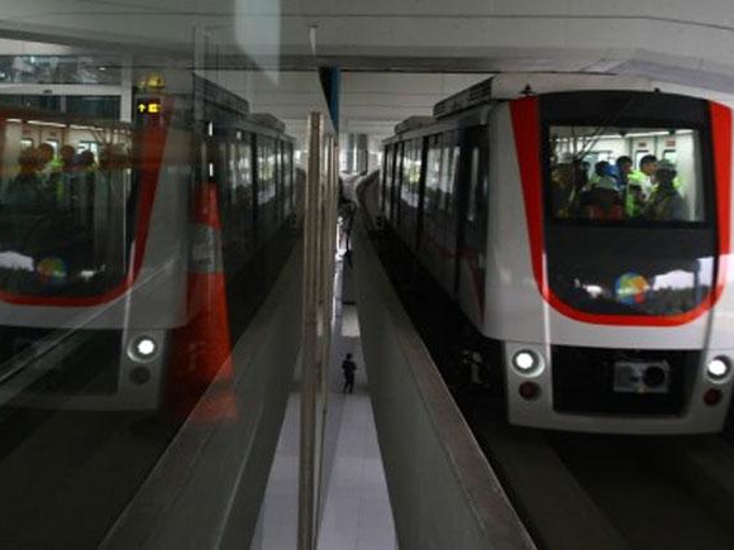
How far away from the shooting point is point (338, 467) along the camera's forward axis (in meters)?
11.4

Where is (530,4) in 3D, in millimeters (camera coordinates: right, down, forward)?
(1958, -3239, 10313)

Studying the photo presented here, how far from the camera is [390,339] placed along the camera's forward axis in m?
7.08

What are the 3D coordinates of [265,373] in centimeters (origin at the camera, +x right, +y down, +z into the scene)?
(-42, 41, 351)

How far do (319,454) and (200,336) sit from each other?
129 cm

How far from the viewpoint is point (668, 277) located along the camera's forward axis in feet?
18.0

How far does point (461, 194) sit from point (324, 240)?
3677mm

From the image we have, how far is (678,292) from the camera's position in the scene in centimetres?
547

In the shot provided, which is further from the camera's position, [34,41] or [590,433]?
[590,433]

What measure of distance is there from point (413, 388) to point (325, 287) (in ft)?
6.33

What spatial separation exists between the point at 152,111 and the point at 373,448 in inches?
446

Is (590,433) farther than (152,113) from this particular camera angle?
Yes

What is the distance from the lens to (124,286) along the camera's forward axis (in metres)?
1.97

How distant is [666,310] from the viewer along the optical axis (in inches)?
214

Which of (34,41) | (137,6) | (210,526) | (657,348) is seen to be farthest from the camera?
(657,348)

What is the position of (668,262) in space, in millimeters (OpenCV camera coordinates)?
(1915, -80, 5501)

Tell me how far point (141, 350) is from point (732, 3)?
9.66 metres

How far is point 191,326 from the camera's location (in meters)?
2.46

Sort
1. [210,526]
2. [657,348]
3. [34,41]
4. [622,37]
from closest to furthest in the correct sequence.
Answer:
[34,41]
[210,526]
[657,348]
[622,37]

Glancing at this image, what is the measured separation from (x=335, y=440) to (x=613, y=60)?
608 centimetres

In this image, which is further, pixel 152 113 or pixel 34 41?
pixel 152 113

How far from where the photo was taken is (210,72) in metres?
2.48

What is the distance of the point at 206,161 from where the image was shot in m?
2.75
